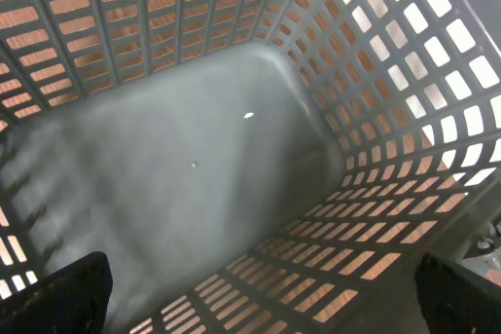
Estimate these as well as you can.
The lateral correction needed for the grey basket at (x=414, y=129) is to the right.
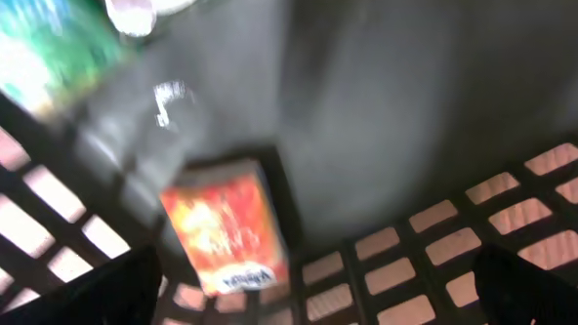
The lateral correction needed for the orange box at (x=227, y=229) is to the left.
